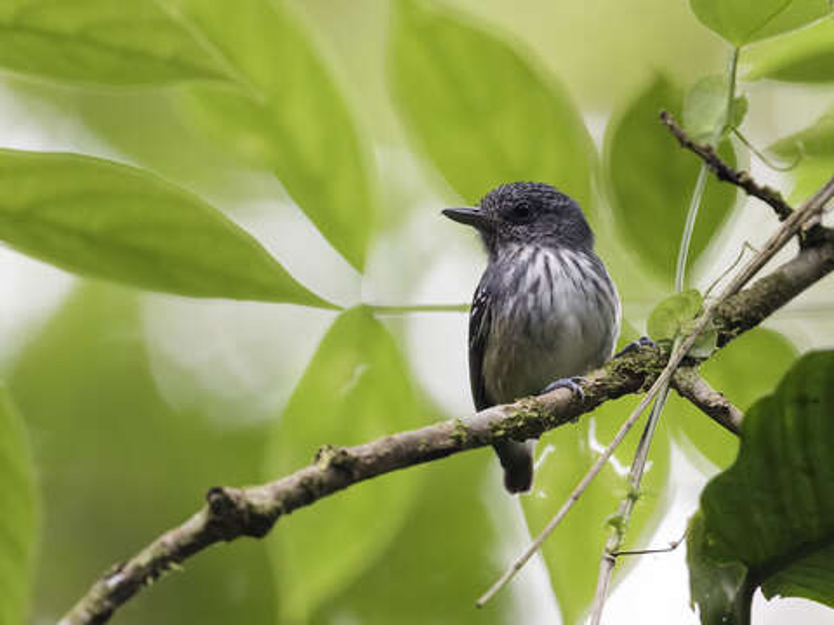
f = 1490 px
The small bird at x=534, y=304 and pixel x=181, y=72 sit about 19.4 cm from each other.
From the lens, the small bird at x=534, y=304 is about 43.4 cm away.
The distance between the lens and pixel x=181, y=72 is 26.1 cm.
